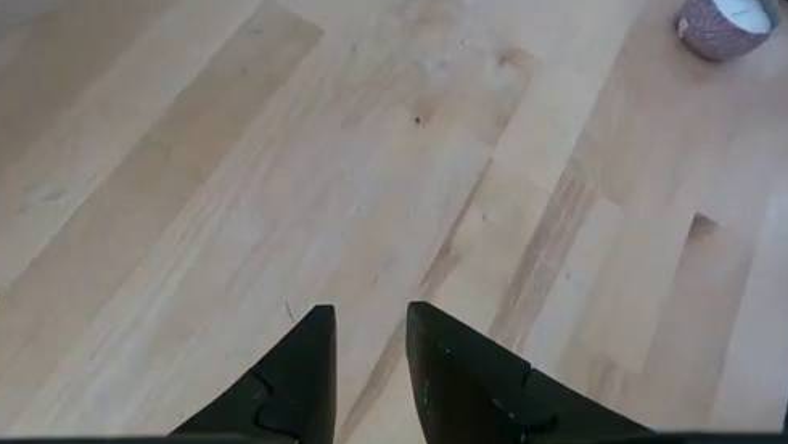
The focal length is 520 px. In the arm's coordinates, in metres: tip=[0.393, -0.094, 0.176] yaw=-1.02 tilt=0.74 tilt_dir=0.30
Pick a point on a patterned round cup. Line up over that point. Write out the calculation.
Patterned round cup: at (718, 37)
Where the gripper would land: (266, 384)
Gap right in the image ≈ 0.328 m
Gap up in the image ≈ 0.249 m
Image right, in the arm's axes = (cos(yaw), sin(yaw)) = (cos(-1.02), sin(-1.02)) = (0.523, -0.852)
Image up, in the arm's axes = (-sin(yaw), cos(yaw)) = (0.852, 0.523)
Move = gap right × image right + gap up × image up = 0.328 × (0.523, -0.852) + 0.249 × (0.852, 0.523) = (0.384, -0.149) m
Target = tip + move = (0.393, -0.094) + (0.384, -0.149) = (0.777, -0.243) m
Length of the move = √(0.384² + (-0.149)²) = 0.412 m
Already lined up (within 0.02 m)? 0.412 ≥ 0.02, so no
